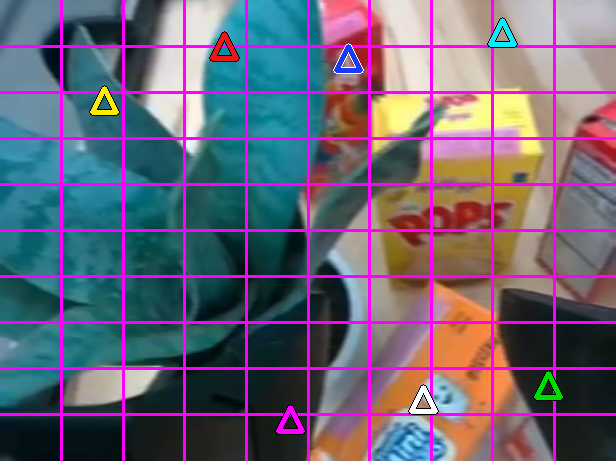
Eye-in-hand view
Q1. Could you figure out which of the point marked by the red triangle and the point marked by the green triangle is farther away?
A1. point marked by the red triangle

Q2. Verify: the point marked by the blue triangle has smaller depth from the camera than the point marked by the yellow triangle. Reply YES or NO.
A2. NO.

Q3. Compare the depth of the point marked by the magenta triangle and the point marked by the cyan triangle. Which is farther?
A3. point marked by the cyan triangle

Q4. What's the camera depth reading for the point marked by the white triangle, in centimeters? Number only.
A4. 14.8

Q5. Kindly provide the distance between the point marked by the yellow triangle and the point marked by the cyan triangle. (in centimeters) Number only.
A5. 41.6

